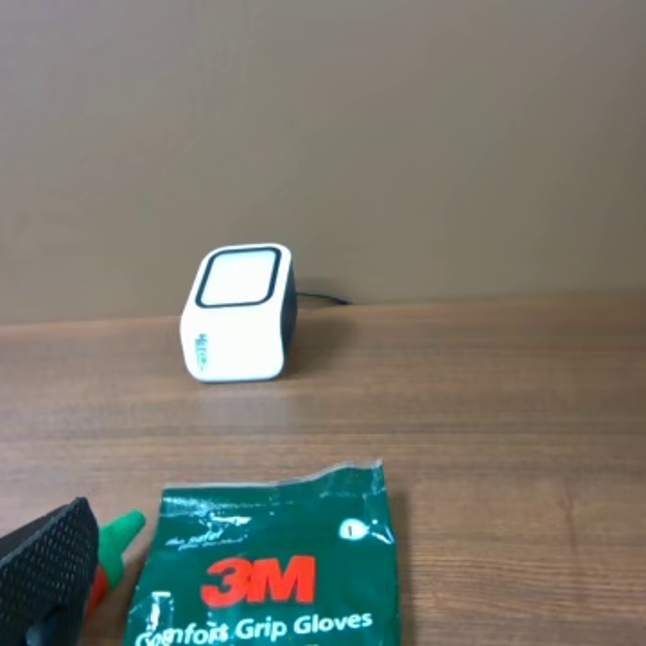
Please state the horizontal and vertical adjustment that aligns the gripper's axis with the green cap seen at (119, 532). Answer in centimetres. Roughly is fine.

Left by 15 cm, down by 17 cm

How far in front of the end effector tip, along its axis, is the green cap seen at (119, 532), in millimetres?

Around 176 mm

